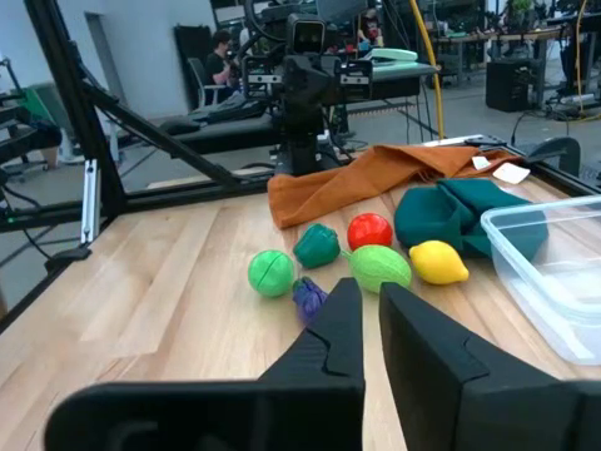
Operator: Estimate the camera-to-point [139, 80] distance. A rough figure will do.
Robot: 5429 mm
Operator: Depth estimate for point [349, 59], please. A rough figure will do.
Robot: 578 mm
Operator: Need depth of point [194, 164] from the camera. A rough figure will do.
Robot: 749 mm
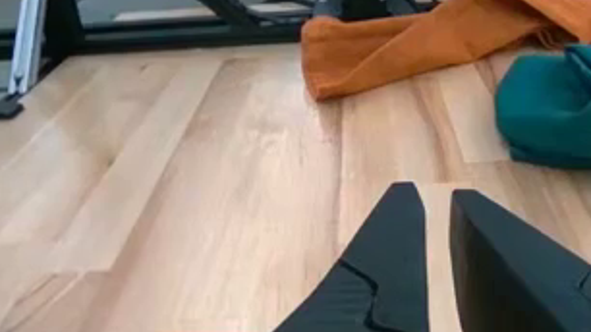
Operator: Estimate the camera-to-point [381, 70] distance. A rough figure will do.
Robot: 592 mm
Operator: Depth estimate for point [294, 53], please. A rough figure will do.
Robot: 713 mm
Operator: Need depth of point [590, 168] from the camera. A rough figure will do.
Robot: 432 mm
